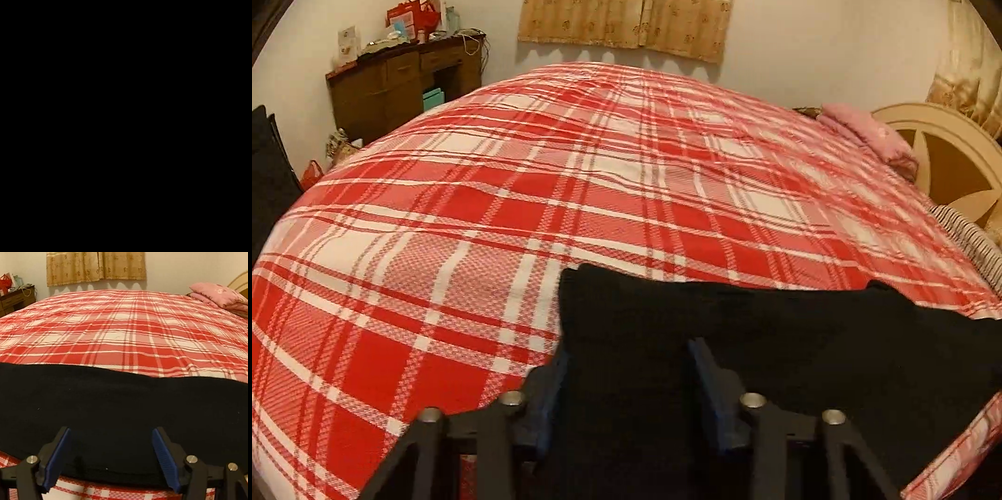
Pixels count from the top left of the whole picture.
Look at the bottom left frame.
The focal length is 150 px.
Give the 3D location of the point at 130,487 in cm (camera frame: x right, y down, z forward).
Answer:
(0.8, 9.4, 10.4)

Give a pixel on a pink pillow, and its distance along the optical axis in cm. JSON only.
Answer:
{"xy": [221, 296], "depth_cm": 83.9}

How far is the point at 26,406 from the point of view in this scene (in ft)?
0.528

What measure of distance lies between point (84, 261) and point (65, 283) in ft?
1.499

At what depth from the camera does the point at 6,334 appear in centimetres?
42.4

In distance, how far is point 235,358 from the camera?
10.86 inches

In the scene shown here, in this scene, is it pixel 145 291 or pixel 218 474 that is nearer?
pixel 218 474

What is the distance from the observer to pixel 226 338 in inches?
15.64

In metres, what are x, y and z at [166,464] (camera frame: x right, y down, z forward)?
(0.026, 0.052, 0.077)

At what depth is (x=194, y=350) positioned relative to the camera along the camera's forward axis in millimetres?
296

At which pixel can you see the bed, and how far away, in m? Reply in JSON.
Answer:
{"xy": [127, 335], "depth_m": 0.344}

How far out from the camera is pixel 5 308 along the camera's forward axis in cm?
150.8

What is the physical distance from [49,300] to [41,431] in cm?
113.2

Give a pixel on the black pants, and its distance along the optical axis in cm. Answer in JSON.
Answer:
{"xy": [115, 409], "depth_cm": 16.0}

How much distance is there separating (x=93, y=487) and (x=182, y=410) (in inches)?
4.77

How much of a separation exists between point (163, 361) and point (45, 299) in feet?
4.198

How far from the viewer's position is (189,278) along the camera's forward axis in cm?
174.8

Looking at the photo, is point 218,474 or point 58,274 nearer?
point 218,474

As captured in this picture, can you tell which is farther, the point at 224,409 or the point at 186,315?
the point at 186,315

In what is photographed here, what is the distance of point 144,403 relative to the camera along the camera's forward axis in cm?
16.7
